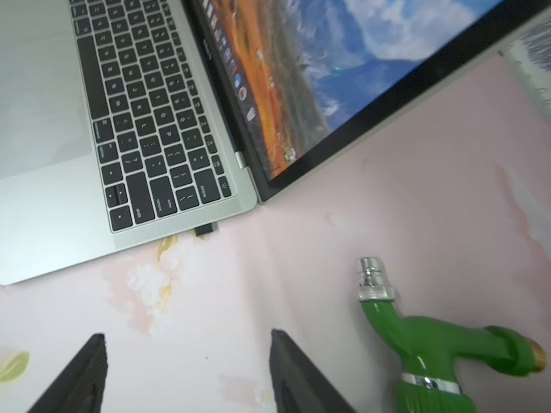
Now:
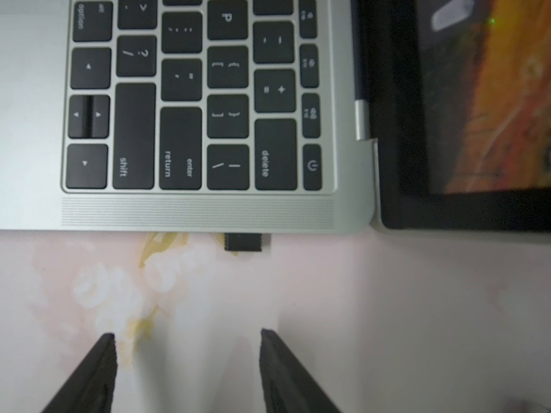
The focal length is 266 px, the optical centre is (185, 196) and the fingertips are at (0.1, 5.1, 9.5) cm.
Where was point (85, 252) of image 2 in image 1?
[128, 262]
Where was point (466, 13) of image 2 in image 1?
[254, 115]
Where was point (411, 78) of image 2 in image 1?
[251, 140]
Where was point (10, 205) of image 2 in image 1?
[87, 248]
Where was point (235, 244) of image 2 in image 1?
[200, 232]
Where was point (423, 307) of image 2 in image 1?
[298, 234]
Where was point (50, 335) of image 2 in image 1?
[120, 311]
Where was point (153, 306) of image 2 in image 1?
[169, 278]
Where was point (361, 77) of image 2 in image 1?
[234, 142]
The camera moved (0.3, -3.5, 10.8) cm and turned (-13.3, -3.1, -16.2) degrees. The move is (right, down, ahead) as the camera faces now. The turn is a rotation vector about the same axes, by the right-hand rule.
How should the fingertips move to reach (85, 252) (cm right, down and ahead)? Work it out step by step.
Same point in image 1: (128, 262)
Lens distortion: small
Without the rotation = (128, 262) rotated by (13.3, 3.1, 16.2) degrees = (137, 184)
Disparity in y = 184 − 252 = -68 px
Pixels from centre = 184 − 196 = -12 px
Depth = (focal length × move down − pixels from centre × move ahead) ÷ disparity = (266 × (-3.5) − (-12) × 10.8) ÷ (-68) = (-931 − (-129.6)) ÷ (-68) = -801.4 ÷ (-68) = 11.8 cm
Right of the camera ≈ -4.5 cm
Down from the camera ≈ 2.3 cm
Offset = (right, down, depth) − fingertips = (-4.5, 2.3, 11.8) − (0.1, 5.1, 9.5) = (-4.6, -2.8, 2.3) cm
Would the fingertips close on that exact spot? no
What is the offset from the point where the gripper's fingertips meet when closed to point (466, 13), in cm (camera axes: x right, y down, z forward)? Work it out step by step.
Same point in image 1: (254, 115)
Lens distortion: small
Without the rotation = (254, 115) rotated by (13.3, 3.1, 16.2) degrees = (309, 68)
Disparity in x = 309 − 466 = -157 px
Pixels from centre = 309 − 185 = 124 px
Depth = (focal length × move right − pixels from centre × move ahead) ÷ disparity = (266 × 0.3 − 124 × 10.8) ÷ (-157) = (79.8 − 1339.2) ÷ (-157) = -1259.4 ÷ (-157) = 8.0 cm
Right of the camera ≈ 8.5 cm
Down from the camera ≈ -5.2 cm
Offset = (right, down, depth) − fingertips = (8.5, -5.2, 8.0) − (0.1, 5.1, 9.5) = (8.4, -10.3, -1.5) cm
Would the fingertips close on that exact spot? no
